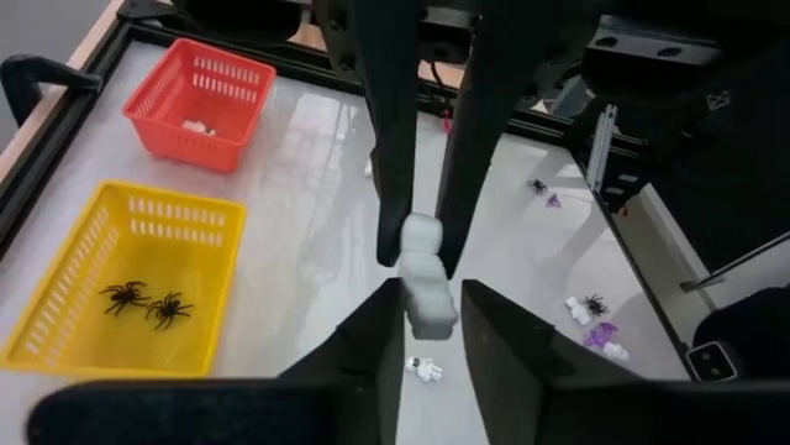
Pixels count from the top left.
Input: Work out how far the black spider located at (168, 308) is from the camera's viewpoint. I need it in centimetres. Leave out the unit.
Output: 32.5
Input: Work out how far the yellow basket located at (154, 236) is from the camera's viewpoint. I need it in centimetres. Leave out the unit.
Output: 35.5
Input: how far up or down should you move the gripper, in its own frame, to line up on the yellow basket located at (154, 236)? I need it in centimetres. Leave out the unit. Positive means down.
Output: +7.4
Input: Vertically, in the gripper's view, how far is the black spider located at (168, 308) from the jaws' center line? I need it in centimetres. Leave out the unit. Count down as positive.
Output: +11.8
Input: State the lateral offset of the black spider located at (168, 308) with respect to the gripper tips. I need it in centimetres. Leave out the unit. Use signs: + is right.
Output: -19.9
